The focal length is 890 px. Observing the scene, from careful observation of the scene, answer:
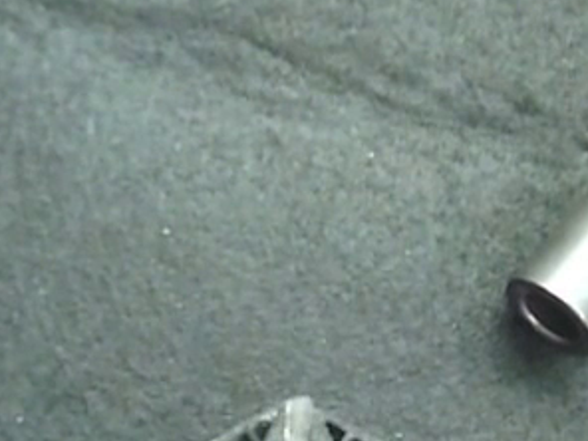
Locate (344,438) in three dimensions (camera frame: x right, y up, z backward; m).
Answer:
(0.007, -0.030, -0.122)

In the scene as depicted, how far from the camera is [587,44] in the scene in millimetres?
161

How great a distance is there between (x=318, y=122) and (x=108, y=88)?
0.115ft

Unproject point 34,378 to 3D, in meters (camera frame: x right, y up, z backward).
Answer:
(-0.039, -0.024, -0.141)

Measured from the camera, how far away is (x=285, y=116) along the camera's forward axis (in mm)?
156

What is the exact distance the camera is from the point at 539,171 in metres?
0.151

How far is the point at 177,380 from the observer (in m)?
0.137

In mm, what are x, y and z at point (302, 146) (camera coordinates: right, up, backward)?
(2, 12, -153)

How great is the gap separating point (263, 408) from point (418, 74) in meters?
0.064

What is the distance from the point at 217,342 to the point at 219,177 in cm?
2.8

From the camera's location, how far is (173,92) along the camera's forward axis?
158mm

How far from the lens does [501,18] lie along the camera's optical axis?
164 millimetres

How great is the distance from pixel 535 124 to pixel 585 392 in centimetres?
4.8

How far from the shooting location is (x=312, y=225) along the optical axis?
0.484ft

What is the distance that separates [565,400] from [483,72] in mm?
60

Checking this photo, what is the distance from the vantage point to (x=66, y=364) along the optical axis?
0.465ft

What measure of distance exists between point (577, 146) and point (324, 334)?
0.182 ft

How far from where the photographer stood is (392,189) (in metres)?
0.150
